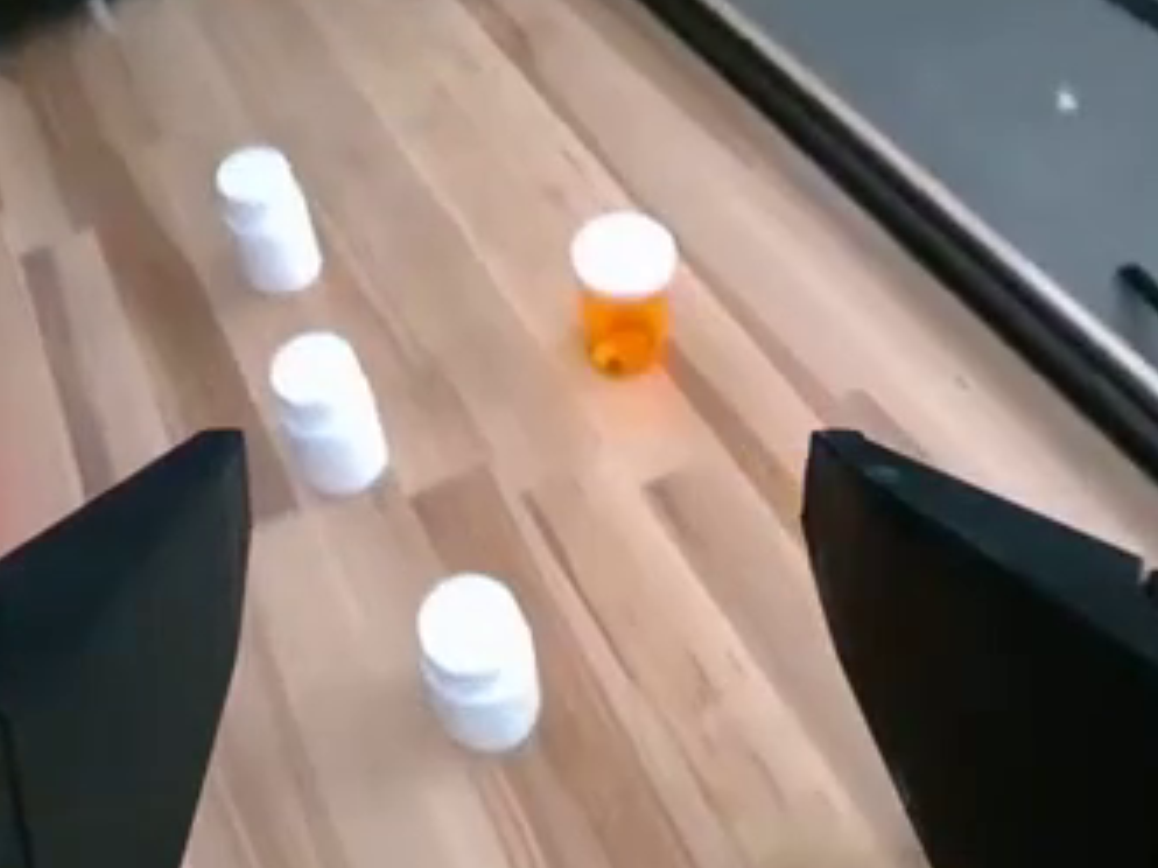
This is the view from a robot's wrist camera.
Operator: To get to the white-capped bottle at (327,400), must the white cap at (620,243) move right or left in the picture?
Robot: left
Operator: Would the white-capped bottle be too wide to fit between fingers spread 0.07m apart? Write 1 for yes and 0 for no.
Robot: 0
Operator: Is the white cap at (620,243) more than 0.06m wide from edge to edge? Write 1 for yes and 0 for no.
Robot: 0
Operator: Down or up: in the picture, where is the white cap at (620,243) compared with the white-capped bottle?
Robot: up
